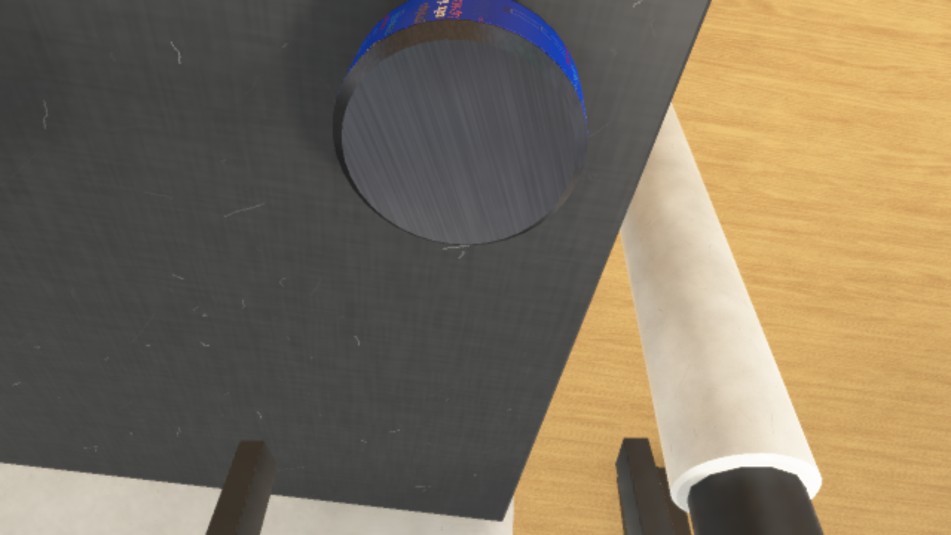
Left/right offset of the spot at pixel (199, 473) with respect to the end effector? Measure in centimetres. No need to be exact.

20 left

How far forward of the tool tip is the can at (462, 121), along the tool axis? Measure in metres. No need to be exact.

0.10

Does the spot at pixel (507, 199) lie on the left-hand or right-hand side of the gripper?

right

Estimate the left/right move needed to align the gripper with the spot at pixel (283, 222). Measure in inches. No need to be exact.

3 left

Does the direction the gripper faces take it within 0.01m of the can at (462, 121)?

no

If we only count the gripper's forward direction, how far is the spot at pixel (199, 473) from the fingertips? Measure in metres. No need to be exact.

0.14

